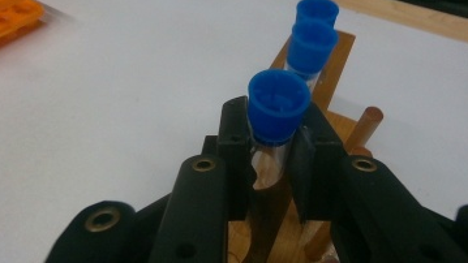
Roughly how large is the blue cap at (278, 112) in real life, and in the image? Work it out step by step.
Physical size ≈ 2.1 cm
Edges: (278, 70), (278, 143)
Size in the image = 143 - 70 = 73 px
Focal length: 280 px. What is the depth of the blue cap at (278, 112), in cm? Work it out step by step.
Depth = focal length × physical size / size in the image = 280 × 2.1 / 73 = 8.1 cm
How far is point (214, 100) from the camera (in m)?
0.244
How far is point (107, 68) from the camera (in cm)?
26.9
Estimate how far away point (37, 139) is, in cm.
21.5
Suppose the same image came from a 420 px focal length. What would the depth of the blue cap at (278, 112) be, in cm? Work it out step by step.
Depth = focal length × physical size / size in the image = 420 × 2.1 / 73 = 12.1 cm
